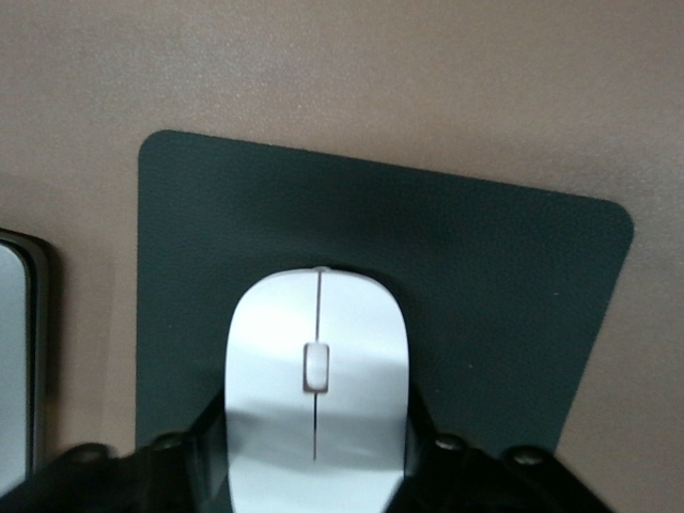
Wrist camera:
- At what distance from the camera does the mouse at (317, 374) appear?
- 0.131 m.
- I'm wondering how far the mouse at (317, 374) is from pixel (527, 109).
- 0.105 m.
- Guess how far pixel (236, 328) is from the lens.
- 0.133 m.
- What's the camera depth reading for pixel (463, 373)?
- 0.151 m.
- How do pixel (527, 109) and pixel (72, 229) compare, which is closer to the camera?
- Pixel (527, 109).
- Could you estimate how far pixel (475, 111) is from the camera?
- 0.128 m.
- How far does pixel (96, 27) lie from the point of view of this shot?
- 0.129 m.
